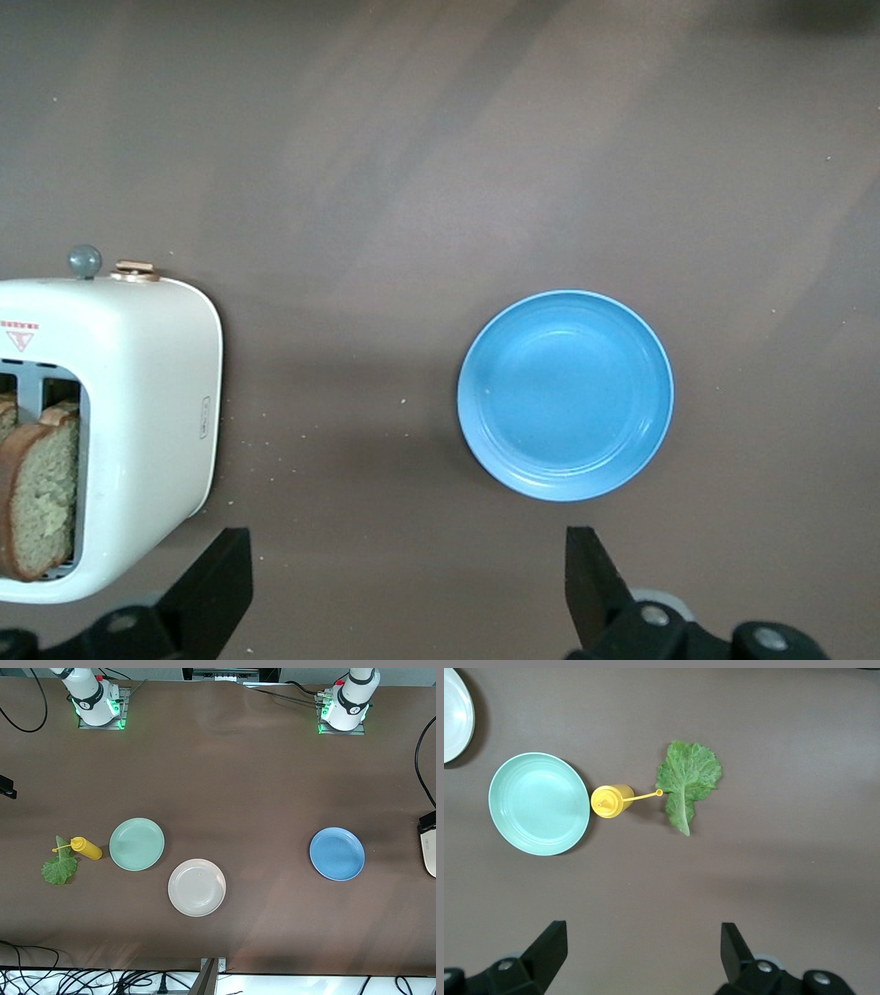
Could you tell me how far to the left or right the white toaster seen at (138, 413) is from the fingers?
left 20.1 centimeters
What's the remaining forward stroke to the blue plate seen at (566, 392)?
around 34.4 centimeters
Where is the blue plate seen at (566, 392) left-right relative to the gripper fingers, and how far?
right 12.5 centimeters
